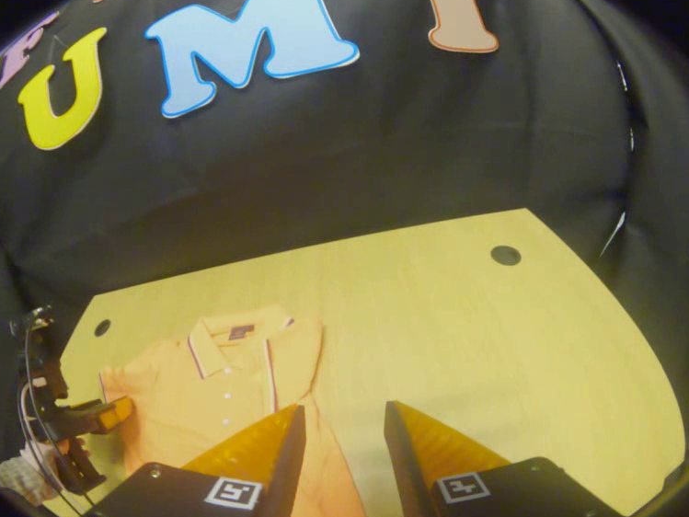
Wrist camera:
Compute the depth of the surface at x=377, y=99 in camera coordinates. Measure in m. Roughly is fine. Reply in plain English.
The surface at x=377, y=99 has a depth from the camera of 0.45 metres.

camera distance: the surface at x=400, y=337 less than the surface at x=559, y=420? (yes/no)
No.

How far does the camera sit from the surface at x=298, y=236, in m? Roughly is fine. Reply in plain English.
In camera coordinates, the surface at x=298, y=236 has a depth of 0.61 metres.

Tell me how far into the scene the surface at x=176, y=471 sits, measured from the camera. Measure in m. Roughly is fine. Reply in plain English.
The camera is separated from the surface at x=176, y=471 by 0.06 metres.

How far does the camera sit from the surface at x=329, y=86, in m? Roughly is fine. Reply in plain English.
Looking through the camera, the surface at x=329, y=86 is about 0.43 metres away.

